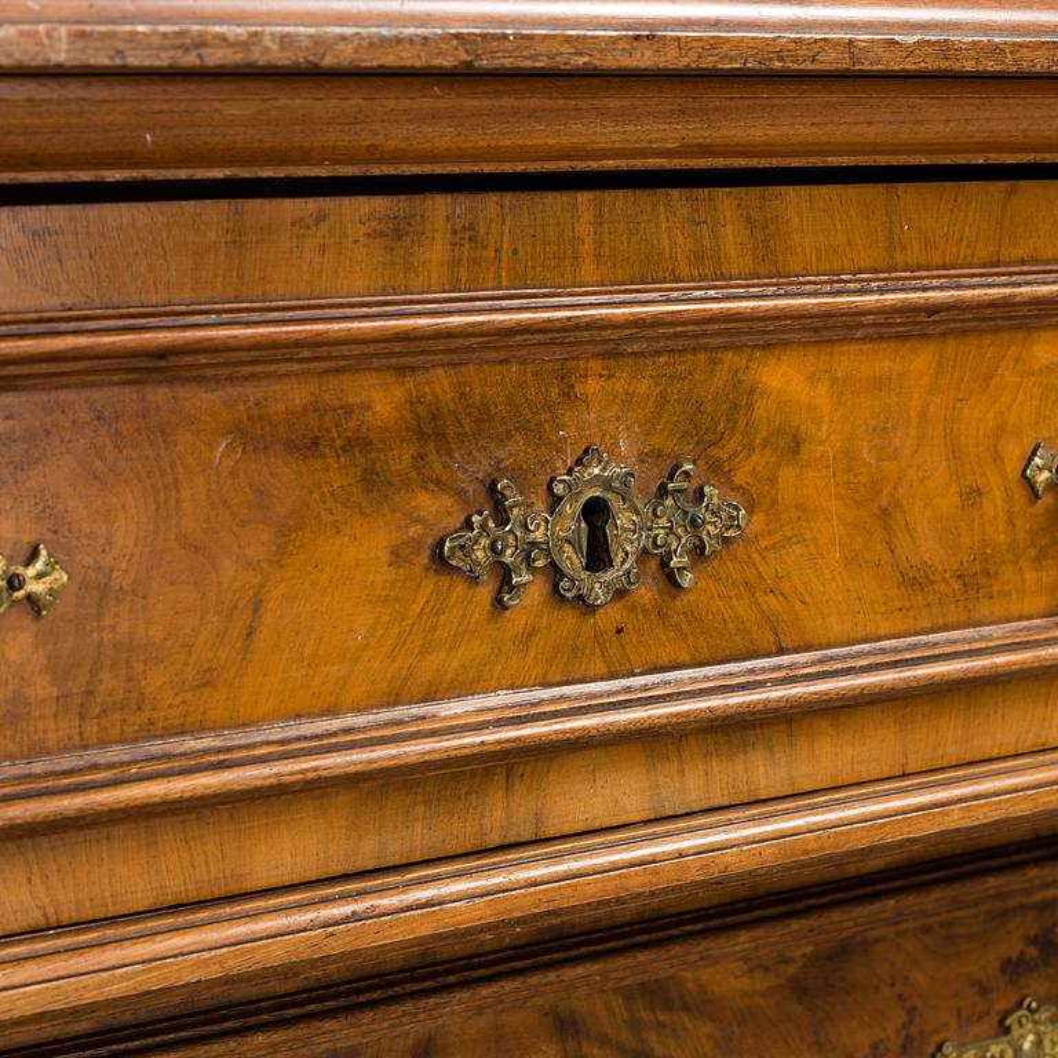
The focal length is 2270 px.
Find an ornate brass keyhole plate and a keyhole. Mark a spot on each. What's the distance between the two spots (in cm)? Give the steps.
Ornate brass keyhole plate: pixel (595, 531), depth ≈ 65.8 cm
Keyhole: pixel (597, 535), depth ≈ 65.8 cm
Offset across the image ≈ 0.1 cm
Depth offset = 65.8 - 65.8 = 0.0 cm
Straight-line distance = sqrt(offset across the image^2 + depth offset^2) = sqrt(0.1^2 + 0.0^2) = 0.1 cm
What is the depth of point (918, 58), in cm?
60.8
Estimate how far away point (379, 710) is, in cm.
64.1
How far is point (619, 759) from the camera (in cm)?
67.6
